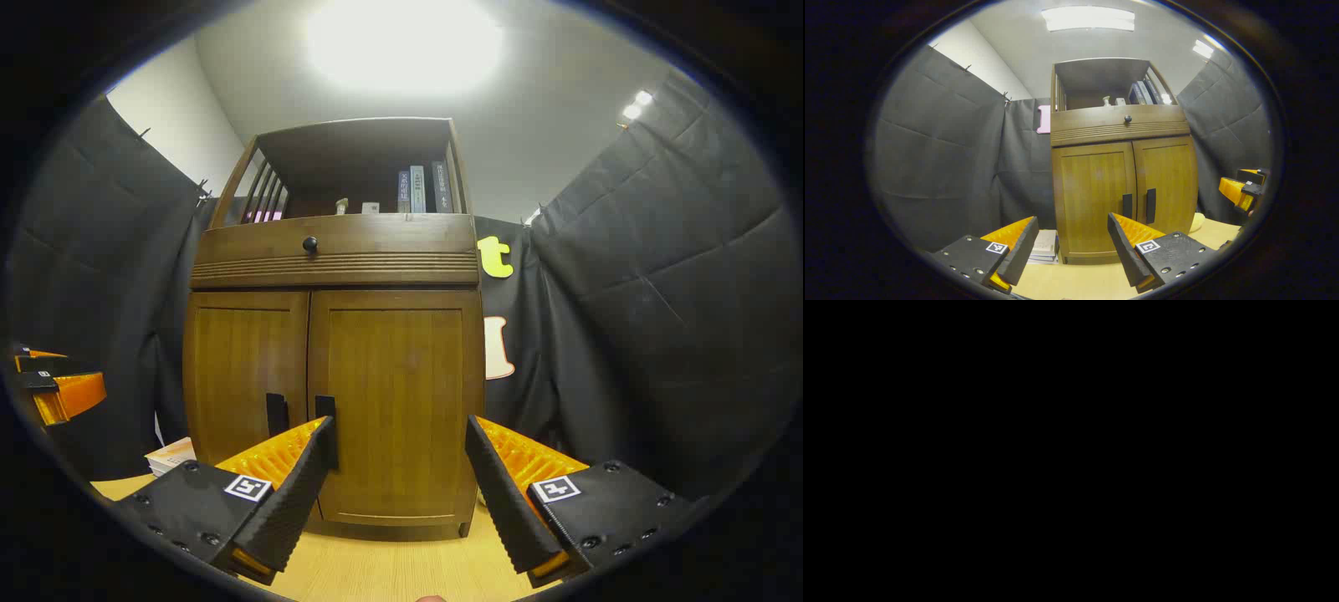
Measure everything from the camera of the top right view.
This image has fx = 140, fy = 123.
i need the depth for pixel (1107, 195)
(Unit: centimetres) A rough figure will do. 27
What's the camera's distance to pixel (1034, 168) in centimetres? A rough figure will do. 77
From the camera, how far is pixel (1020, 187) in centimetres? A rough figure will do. 74
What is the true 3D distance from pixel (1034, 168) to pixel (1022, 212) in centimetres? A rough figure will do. 33
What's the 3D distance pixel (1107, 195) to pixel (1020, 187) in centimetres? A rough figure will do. 62
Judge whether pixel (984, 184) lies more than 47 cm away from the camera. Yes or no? yes
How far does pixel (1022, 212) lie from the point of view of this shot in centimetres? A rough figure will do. 71
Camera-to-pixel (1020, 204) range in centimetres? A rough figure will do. 72
